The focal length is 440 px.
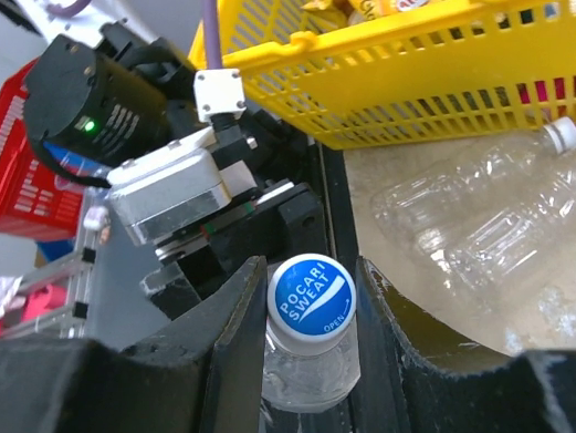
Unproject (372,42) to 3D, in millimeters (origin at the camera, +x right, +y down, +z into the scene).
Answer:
(65, -133, 328)

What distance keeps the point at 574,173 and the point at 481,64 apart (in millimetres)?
160

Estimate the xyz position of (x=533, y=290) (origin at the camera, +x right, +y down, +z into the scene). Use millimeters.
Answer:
(235, 71, 400)

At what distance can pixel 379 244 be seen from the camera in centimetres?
51.6

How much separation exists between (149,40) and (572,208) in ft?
1.533

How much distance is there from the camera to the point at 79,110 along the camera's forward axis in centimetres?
21.8

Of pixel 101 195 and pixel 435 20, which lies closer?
pixel 435 20

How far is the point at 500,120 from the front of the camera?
1.426 ft

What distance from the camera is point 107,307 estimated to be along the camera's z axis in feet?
2.606

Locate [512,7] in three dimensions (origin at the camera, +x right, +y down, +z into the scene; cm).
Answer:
(14.2, -13.2, 26.2)

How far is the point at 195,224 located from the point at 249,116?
32.5cm

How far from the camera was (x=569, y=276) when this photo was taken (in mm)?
385

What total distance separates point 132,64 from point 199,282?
16.1 centimetres

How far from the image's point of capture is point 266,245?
24.5 cm

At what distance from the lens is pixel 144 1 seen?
2.358 ft

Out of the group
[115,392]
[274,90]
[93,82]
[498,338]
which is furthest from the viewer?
[274,90]

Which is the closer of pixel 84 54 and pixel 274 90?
pixel 84 54

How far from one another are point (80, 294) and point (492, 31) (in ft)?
2.657

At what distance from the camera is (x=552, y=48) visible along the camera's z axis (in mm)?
310

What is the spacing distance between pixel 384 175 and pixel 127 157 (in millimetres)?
364

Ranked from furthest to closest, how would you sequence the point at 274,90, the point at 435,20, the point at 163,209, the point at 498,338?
the point at 274,90
the point at 498,338
the point at 435,20
the point at 163,209

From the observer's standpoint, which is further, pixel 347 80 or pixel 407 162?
pixel 407 162

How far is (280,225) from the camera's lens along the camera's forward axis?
0.239 metres
